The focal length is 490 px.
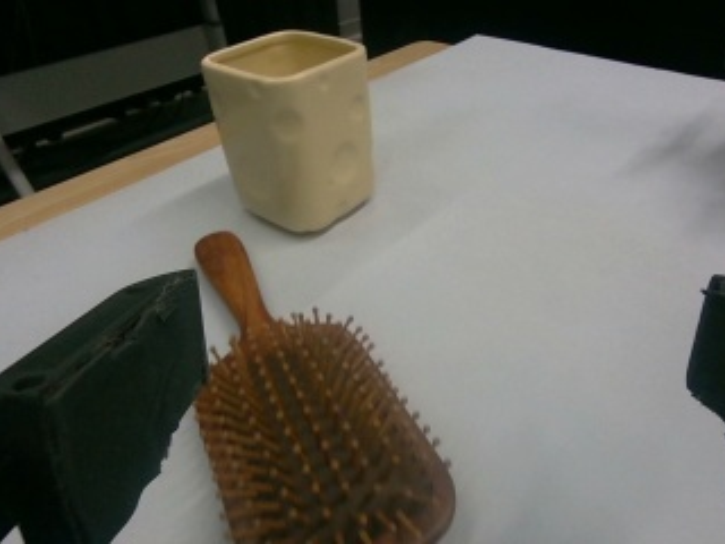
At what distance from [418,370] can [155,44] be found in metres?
1.700

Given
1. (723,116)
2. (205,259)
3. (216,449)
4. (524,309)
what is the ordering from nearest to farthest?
(216,449), (524,309), (205,259), (723,116)

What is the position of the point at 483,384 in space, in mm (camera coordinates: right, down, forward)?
(62, 57, 245)

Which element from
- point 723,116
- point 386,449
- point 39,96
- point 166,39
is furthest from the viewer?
point 166,39

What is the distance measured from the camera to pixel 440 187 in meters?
0.388

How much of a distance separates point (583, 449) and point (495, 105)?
384 millimetres

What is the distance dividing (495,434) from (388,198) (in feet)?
0.686

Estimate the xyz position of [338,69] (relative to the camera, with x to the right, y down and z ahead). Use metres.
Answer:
(-0.014, -0.121, 0.295)

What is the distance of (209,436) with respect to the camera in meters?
0.206

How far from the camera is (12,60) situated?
1.480 meters

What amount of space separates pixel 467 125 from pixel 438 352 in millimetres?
283

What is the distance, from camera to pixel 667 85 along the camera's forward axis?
506 millimetres

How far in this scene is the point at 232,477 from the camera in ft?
0.624

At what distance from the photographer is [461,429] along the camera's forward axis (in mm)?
227

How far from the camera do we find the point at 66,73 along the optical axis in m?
1.498

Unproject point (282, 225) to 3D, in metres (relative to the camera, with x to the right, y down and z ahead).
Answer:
(-0.055, -0.032, 0.350)

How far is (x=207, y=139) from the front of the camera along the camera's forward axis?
20.77 inches

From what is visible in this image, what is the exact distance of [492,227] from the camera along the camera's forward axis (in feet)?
1.120

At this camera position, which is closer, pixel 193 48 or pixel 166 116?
pixel 193 48

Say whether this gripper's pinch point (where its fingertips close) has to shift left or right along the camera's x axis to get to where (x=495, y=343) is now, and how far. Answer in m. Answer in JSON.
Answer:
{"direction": "right", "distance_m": 0.054}

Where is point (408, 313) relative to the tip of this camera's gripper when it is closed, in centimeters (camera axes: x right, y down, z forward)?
(0.9, 1.7, 17.4)

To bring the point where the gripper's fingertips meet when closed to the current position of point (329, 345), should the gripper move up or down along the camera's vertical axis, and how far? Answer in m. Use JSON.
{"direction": "down", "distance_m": 0.027}

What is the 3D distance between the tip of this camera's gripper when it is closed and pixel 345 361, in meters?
0.116

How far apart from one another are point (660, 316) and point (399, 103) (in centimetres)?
35.0

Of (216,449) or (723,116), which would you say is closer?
(216,449)

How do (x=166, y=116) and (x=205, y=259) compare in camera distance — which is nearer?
(x=205, y=259)

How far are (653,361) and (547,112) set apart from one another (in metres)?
0.314
